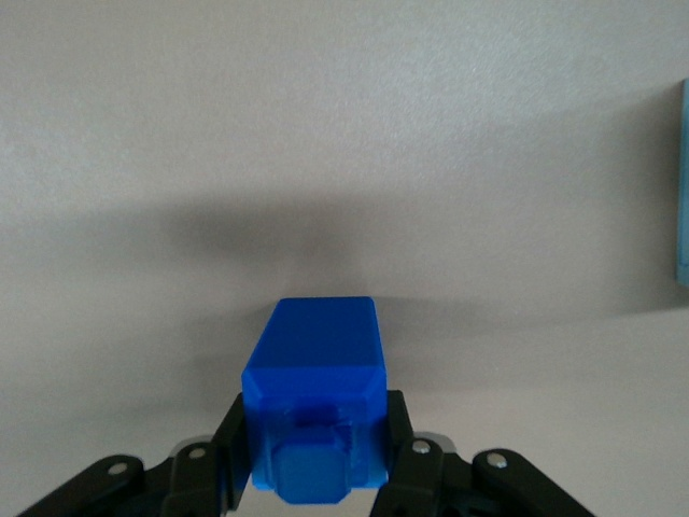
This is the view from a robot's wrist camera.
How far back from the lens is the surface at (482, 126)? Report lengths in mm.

approximately 175 millimeters

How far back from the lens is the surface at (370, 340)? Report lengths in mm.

approximately 153 millimeters

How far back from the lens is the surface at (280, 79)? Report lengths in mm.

approximately 171 millimeters

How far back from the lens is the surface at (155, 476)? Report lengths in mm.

approximately 103 millimeters

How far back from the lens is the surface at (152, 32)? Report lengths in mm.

approximately 167 millimeters

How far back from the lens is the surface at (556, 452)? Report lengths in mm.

approximately 210 millimeters

